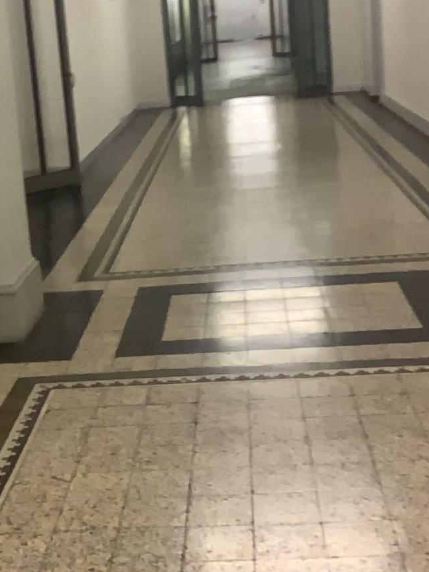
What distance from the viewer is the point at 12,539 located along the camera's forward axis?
3.22 metres

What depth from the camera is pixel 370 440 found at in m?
3.81

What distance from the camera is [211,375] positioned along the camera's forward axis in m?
4.53

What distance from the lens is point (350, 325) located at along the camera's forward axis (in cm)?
499

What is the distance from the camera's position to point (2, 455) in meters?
3.82

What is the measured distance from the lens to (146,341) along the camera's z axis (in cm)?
498

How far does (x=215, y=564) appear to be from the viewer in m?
3.04
